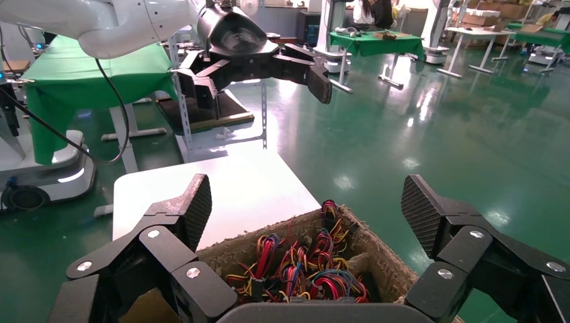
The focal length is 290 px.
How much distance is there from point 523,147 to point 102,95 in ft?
11.001

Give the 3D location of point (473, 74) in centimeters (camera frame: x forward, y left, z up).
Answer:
(472.2, -302.3, 147.0)

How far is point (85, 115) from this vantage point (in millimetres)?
2921

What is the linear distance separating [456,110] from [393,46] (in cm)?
104.3

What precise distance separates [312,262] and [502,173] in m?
2.523

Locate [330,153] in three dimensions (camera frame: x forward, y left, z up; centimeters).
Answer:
(245.1, -35.9, 9.3)

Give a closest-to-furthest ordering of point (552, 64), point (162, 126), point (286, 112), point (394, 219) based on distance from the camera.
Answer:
point (394, 219) < point (162, 126) < point (286, 112) < point (552, 64)

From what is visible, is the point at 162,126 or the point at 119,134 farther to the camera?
the point at 162,126

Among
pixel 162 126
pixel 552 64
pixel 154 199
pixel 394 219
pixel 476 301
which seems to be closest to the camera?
pixel 154 199

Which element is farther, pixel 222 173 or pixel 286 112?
pixel 286 112

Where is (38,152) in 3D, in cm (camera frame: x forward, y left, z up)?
(125.3, 107.3, 5.4)

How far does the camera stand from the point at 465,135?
283.2cm

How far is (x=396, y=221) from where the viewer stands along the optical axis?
1.794 meters

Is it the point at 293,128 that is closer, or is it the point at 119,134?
the point at 119,134

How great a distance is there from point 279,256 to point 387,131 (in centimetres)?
259.4

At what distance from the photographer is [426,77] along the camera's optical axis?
14.248ft

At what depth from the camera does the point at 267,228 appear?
0.447 meters

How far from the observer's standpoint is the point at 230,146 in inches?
72.40

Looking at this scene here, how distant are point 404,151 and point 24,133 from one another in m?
2.509

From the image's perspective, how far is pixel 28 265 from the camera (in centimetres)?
145.3

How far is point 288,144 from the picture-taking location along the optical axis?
8.470 feet

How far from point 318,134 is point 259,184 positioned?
71.76 inches

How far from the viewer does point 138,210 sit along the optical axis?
33.04 inches
